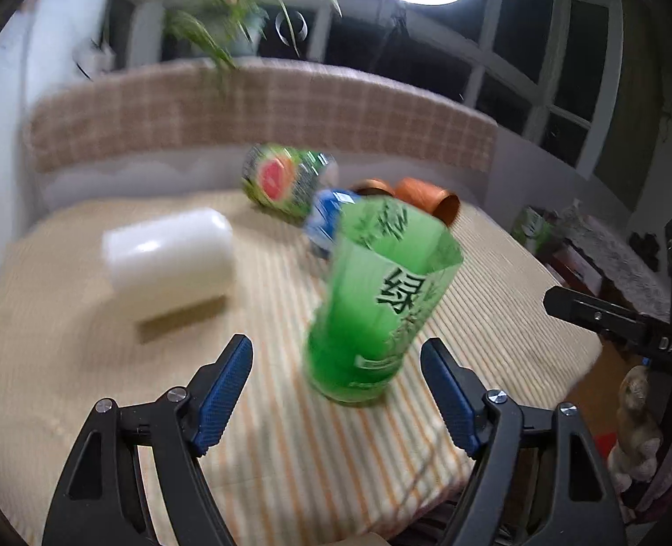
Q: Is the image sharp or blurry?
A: Somewhat blurry
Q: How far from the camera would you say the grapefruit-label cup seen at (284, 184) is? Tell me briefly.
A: Maybe 292 millimetres.
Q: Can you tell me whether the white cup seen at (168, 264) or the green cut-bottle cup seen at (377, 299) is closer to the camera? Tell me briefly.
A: The green cut-bottle cup is closer.
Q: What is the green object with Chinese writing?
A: A cut plastic bottle
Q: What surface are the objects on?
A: They are on a table covered with a striped cloth.
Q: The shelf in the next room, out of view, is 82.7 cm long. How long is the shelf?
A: The shelf is 82.7 cm long.
